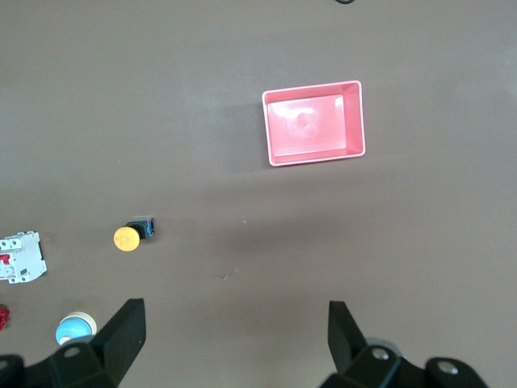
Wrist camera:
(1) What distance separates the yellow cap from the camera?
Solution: 0.470 meters
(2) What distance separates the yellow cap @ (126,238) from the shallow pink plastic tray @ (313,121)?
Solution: 0.350 meters
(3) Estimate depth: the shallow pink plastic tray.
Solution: 0.523 meters
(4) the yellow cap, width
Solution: 0.038 meters
